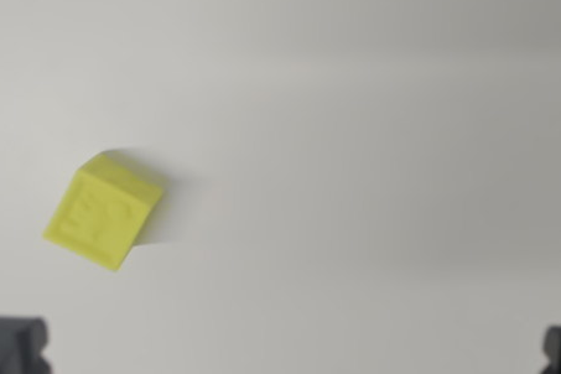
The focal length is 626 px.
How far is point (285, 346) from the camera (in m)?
0.498
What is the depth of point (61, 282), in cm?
47.9
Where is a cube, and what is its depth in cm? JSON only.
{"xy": [103, 210], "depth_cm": 42.0}
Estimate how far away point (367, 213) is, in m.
0.480
